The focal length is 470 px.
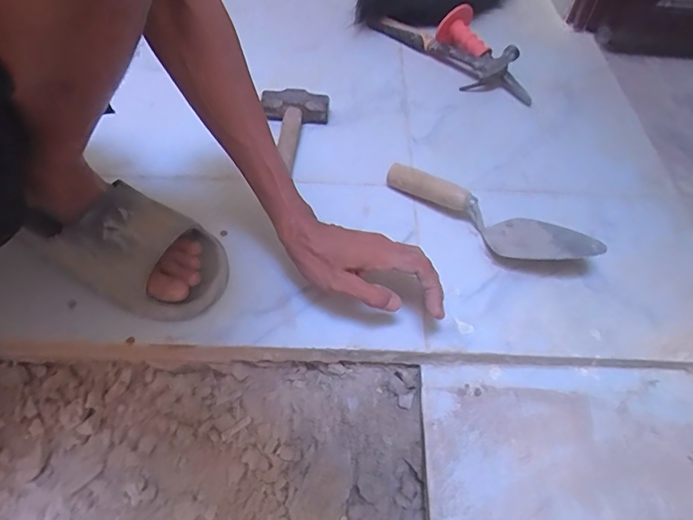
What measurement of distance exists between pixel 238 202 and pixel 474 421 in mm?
401

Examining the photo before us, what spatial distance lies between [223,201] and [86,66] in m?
0.346

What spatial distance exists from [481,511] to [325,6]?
2.931ft

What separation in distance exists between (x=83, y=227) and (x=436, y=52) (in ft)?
2.150

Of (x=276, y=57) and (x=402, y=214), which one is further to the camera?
(x=276, y=57)

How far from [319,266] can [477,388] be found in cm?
21.8

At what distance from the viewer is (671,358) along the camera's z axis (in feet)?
1.704

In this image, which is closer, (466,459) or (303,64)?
(466,459)

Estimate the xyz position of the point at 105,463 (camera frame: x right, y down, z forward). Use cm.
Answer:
(-24.7, 20.9, 48.4)

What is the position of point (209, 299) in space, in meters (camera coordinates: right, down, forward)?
(-0.150, 0.043, 0.517)

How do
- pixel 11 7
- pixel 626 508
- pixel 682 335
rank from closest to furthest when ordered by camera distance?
pixel 11 7 → pixel 626 508 → pixel 682 335

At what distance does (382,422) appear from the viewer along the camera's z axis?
20.49 inches

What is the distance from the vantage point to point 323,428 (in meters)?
0.515

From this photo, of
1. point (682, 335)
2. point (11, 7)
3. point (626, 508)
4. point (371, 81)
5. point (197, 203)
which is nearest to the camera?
point (11, 7)

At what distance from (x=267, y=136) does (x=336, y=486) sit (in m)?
0.346

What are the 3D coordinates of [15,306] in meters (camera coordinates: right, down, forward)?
(-0.373, 0.052, 0.532)

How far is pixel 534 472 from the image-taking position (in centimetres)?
46.2

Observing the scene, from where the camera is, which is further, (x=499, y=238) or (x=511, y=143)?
(x=511, y=143)

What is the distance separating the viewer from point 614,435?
0.489 metres

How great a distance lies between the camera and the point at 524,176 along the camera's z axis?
2.231 ft

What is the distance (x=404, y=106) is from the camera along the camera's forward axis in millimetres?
769

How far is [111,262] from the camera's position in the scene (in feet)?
1.626

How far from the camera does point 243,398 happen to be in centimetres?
53.2
